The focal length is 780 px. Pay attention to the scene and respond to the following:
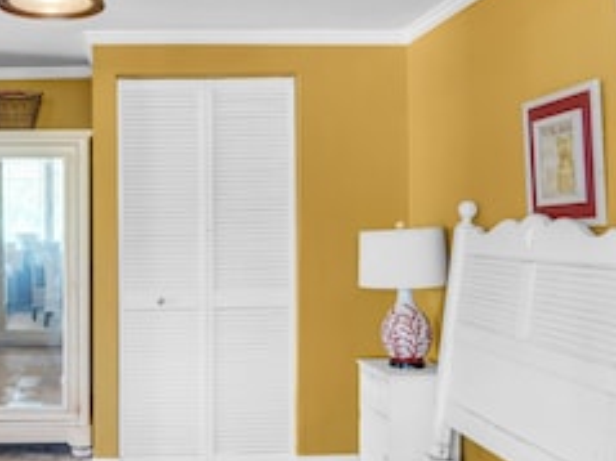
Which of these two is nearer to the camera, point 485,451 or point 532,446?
point 532,446

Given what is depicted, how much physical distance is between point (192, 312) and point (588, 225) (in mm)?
1980

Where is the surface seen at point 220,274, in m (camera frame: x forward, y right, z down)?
(4.10, -0.48, 0.23)

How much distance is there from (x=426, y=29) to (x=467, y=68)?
0.52 meters

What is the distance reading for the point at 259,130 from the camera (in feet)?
13.6

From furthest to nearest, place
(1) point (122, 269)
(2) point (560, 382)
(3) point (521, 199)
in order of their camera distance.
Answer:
1. (1) point (122, 269)
2. (3) point (521, 199)
3. (2) point (560, 382)

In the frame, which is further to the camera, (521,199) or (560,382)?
(521,199)

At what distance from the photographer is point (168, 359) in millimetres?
4034

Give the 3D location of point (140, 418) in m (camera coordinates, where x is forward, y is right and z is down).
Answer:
(3.99, -0.89, 0.99)

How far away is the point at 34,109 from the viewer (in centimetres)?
430

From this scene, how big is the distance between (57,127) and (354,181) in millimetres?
1880

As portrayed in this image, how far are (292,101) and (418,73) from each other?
0.64 meters

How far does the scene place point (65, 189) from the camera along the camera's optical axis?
13.7 ft

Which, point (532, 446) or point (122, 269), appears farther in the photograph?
point (122, 269)

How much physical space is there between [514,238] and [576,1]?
845 mm

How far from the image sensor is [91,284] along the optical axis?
4227 mm

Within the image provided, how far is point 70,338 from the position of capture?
13.8ft

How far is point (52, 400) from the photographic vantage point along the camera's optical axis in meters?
4.22

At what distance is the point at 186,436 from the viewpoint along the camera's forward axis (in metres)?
4.06

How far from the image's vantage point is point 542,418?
2.81m

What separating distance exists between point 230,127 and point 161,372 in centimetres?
134

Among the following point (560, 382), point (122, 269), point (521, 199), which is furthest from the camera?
point (122, 269)

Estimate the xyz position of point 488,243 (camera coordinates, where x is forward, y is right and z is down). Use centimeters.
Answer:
(333, 67, 5)
